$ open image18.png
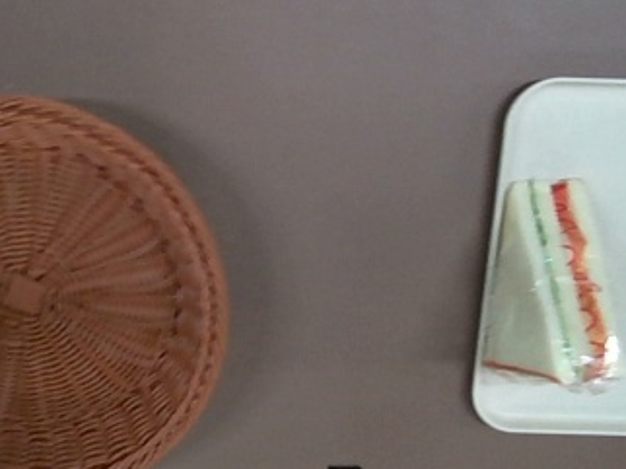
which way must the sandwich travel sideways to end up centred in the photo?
Left.
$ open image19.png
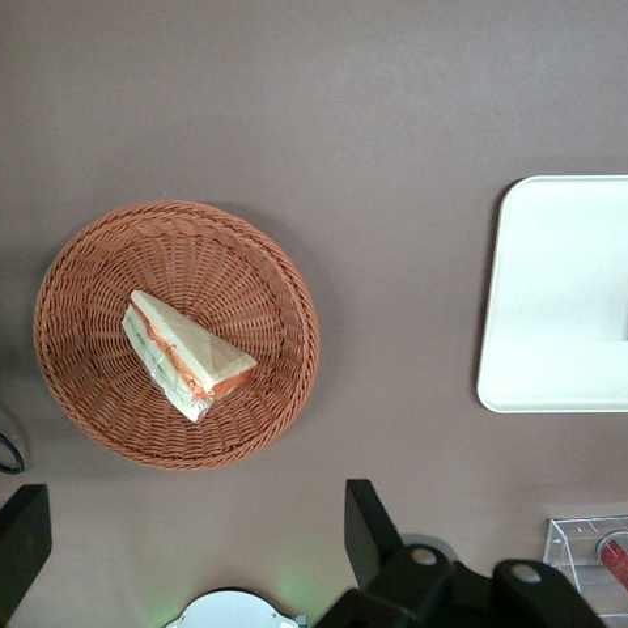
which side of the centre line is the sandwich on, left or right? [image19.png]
Left.
